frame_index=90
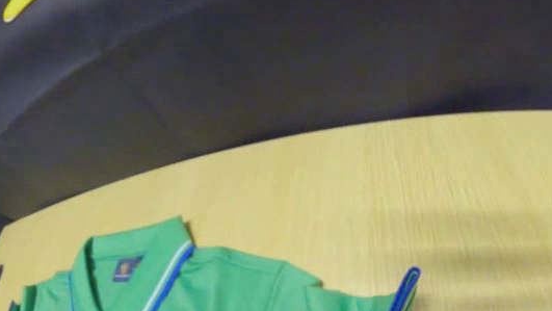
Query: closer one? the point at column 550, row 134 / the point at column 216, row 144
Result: the point at column 550, row 134
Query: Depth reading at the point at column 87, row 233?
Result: 384 millimetres
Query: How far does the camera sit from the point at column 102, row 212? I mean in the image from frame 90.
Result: 406 millimetres
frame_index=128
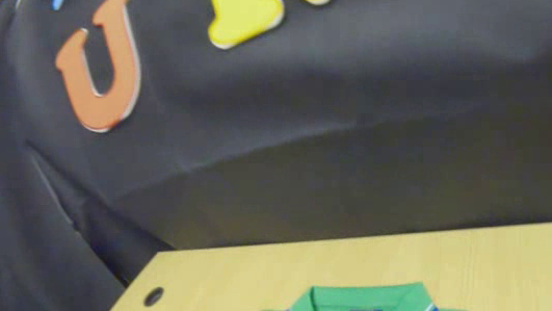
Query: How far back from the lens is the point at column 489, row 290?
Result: 270 millimetres
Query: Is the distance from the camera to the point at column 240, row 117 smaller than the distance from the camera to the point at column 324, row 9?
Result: no
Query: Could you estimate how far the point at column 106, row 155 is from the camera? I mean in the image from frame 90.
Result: 421 millimetres
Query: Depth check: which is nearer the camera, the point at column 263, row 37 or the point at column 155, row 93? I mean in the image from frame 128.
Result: the point at column 263, row 37
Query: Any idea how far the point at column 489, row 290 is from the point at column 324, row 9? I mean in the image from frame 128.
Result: 398 millimetres
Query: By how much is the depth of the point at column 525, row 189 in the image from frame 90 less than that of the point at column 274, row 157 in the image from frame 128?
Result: 268 millimetres
